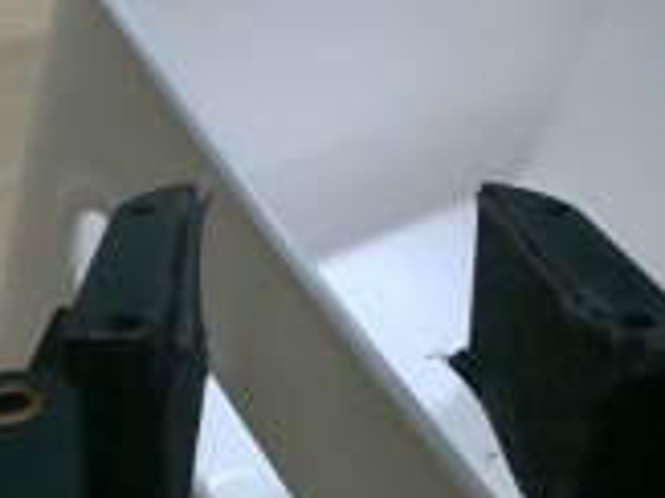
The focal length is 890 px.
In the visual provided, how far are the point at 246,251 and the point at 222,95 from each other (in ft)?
0.450

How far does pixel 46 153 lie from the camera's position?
0.178 m

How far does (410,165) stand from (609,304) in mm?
241

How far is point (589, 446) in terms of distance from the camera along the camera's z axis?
7.6 centimetres

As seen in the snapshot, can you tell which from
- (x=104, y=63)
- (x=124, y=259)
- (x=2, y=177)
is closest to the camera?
(x=124, y=259)

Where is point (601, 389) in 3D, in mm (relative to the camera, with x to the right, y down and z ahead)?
(22, 11, 74)

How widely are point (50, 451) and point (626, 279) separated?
0.051 metres

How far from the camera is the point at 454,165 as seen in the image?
33.0 centimetres

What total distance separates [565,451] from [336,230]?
233mm

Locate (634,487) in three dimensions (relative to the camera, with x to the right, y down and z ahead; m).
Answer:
(0.025, 0.020, 0.077)

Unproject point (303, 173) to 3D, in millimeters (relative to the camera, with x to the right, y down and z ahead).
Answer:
(-10, -25, 285)

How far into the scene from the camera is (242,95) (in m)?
0.248

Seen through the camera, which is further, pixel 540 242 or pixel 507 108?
pixel 507 108

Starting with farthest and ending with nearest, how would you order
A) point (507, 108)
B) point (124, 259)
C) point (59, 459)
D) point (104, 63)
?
1. point (507, 108)
2. point (104, 63)
3. point (124, 259)
4. point (59, 459)

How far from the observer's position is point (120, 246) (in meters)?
0.086

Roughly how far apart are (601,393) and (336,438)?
4.1cm

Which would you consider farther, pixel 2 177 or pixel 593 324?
pixel 2 177

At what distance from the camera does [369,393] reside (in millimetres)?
99

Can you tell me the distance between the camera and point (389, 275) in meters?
0.317

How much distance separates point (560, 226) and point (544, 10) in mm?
236

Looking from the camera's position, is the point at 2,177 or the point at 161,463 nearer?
the point at 161,463

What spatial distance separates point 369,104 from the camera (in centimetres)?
28.4

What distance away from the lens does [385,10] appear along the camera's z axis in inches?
10.28
